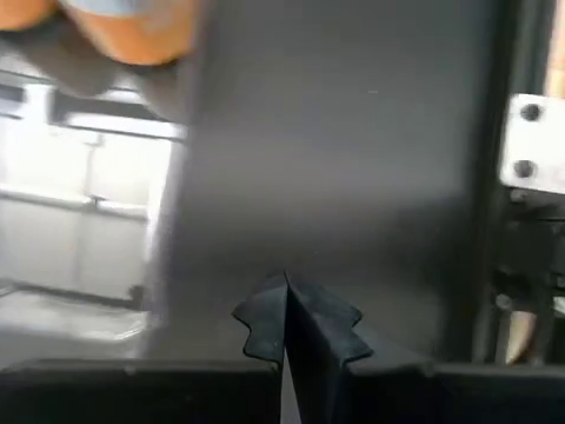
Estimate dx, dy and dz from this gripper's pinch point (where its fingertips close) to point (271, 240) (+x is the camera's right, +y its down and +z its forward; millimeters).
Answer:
(-7, -2, 117)

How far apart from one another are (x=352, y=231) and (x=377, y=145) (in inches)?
2.09

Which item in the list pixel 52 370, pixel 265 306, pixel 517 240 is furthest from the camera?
pixel 517 240

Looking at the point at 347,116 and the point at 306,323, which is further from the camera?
the point at 347,116

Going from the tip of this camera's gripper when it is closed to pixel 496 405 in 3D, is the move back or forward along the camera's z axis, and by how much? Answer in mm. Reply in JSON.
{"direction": "back", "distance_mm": 72}

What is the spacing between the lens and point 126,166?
0.706 feet

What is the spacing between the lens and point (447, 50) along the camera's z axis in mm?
235

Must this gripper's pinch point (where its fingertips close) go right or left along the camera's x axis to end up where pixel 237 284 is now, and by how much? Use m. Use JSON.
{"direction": "left", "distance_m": 0.028}

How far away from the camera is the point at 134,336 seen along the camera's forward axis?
215 millimetres

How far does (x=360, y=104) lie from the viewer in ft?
0.758

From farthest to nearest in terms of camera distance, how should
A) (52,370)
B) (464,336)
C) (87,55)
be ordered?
(464,336) → (87,55) → (52,370)

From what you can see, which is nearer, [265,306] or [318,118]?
[265,306]

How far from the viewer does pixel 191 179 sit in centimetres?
22.2

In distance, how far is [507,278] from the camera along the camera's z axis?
20.4cm

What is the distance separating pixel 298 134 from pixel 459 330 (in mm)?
151

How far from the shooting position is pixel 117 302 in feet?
0.701

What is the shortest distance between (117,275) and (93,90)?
0.108 metres

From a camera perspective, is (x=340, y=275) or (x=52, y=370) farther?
(x=340, y=275)

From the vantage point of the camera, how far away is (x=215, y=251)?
8.80 inches

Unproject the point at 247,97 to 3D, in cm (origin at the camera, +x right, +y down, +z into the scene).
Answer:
(-2.1, -6.8, 22.5)

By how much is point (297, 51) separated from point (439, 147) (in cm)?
10.2

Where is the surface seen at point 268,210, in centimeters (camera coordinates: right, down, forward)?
(-0.9, -0.1, 22.6)

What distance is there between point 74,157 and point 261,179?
110 millimetres

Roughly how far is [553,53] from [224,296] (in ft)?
0.774

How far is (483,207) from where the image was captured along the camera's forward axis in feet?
0.763

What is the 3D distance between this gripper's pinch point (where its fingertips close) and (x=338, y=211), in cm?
12.6

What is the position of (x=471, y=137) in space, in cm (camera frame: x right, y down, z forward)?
(11.1, -4.4, 23.6)
